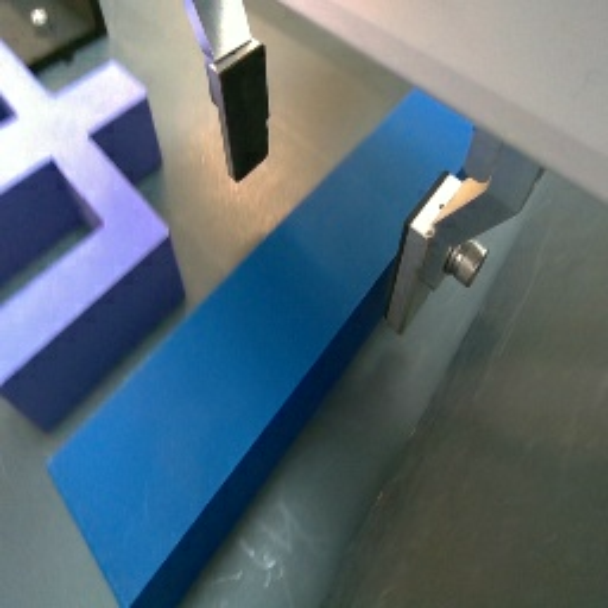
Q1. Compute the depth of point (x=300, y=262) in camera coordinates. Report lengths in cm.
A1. 12.5

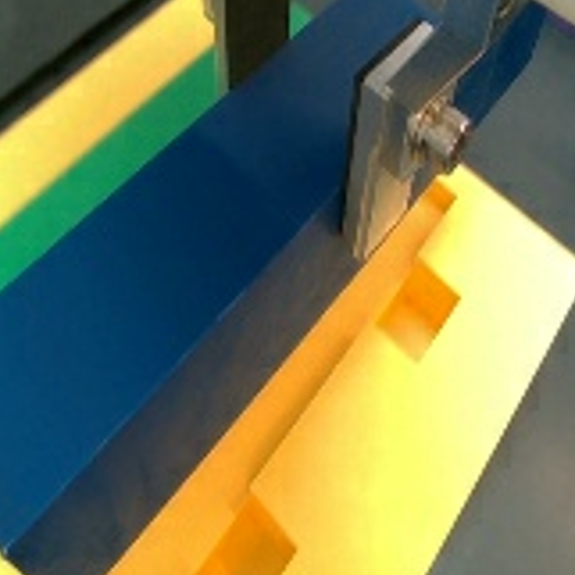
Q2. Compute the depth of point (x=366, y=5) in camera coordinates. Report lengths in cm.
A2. 15.8

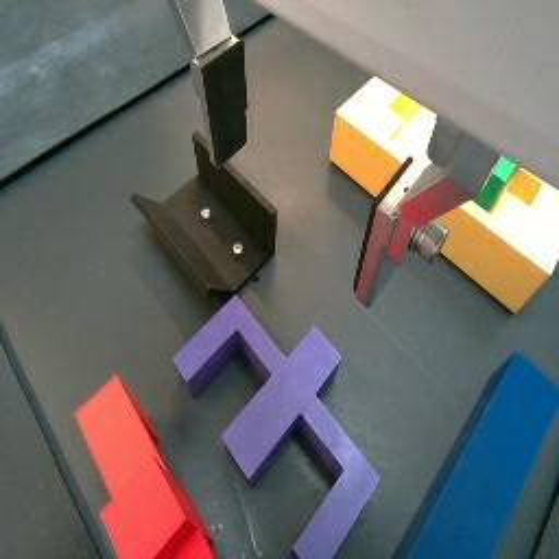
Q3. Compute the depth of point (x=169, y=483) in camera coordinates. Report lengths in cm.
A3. 17.5

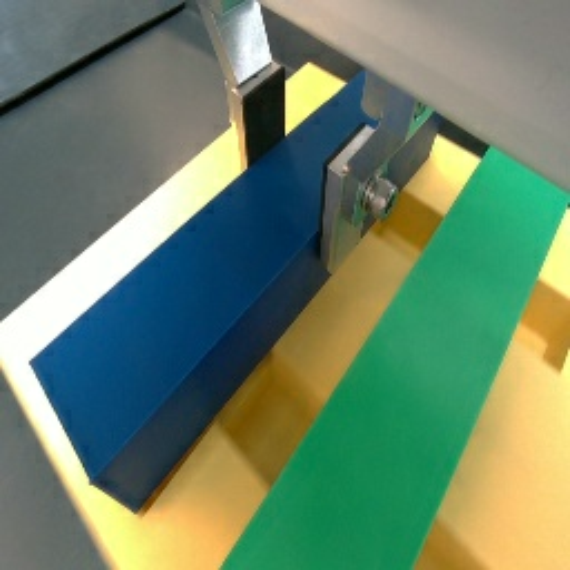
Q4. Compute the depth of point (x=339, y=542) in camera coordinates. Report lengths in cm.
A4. 9.0

